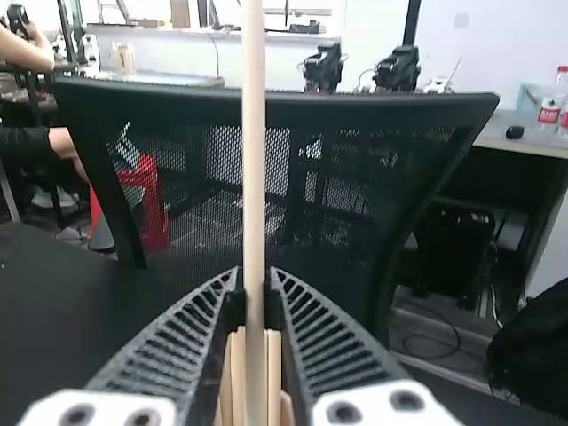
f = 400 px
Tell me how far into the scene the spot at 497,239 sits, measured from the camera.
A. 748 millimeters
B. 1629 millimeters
B.
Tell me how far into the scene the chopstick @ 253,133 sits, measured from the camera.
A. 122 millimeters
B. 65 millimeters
A.
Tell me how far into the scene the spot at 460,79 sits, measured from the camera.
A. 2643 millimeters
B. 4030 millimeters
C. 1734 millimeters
C.
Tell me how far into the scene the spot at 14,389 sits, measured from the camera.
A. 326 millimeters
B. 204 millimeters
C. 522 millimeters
A.
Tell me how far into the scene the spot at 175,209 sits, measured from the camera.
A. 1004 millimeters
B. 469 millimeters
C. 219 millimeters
B.
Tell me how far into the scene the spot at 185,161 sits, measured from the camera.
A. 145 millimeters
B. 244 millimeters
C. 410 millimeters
C.
